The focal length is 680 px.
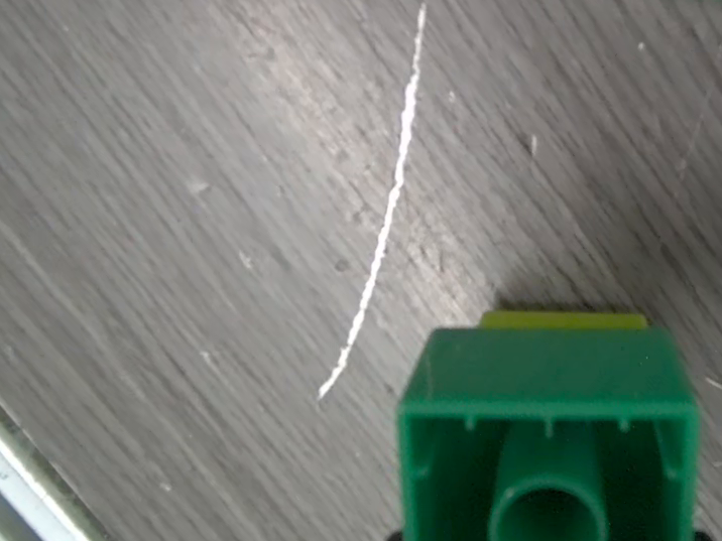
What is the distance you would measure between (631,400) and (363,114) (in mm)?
80

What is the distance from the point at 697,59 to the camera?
10.7 centimetres

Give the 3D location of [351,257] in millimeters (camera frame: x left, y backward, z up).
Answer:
(1, -143, 3)

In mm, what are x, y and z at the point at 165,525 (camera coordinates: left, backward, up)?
(39, -180, -52)

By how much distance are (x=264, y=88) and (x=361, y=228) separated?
3.1cm

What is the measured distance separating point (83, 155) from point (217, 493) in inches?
2.88

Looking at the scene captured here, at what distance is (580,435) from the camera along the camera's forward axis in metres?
0.08

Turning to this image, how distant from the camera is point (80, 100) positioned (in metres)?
0.15

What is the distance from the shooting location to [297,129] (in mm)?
138

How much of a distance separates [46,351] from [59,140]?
0.145ft

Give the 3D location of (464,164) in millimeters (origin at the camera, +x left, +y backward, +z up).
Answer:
(-20, -129, 19)

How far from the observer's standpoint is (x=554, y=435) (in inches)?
3.11

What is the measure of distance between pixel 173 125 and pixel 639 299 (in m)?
0.10

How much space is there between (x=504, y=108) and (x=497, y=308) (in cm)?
3.8

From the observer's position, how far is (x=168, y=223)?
0.505ft

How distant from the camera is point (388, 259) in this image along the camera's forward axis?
0.461 ft

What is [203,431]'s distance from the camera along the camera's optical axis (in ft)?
0.55

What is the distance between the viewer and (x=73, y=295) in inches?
6.58
